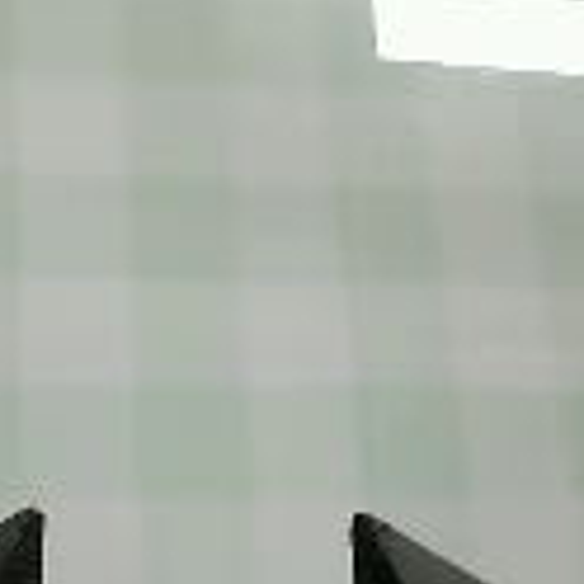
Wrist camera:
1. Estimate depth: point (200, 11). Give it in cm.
44.2 cm
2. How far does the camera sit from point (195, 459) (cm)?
37.6 cm
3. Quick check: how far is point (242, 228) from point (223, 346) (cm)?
4.6 cm
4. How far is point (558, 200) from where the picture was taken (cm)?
44.9 cm
